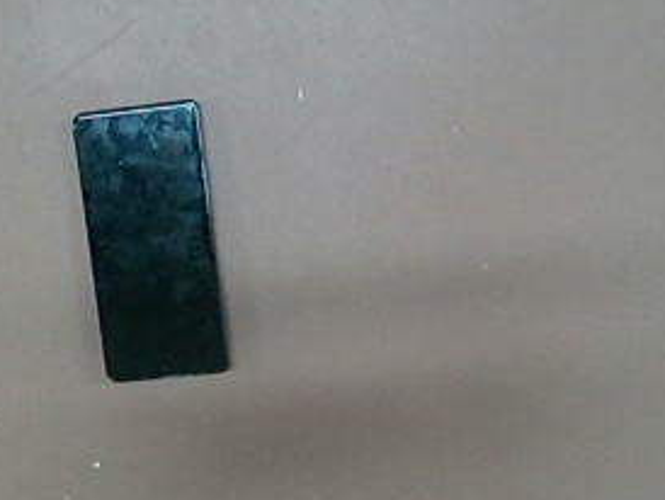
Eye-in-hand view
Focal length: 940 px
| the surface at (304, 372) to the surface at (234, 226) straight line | 0.095 metres |
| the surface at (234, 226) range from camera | 0.540 metres |
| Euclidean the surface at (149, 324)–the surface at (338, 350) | 0.112 metres |
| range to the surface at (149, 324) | 0.541 metres |
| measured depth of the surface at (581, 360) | 0.560 metres |
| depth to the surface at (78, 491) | 0.557 metres |
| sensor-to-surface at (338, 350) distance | 0.553 metres |
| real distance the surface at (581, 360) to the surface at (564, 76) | 0.164 metres |
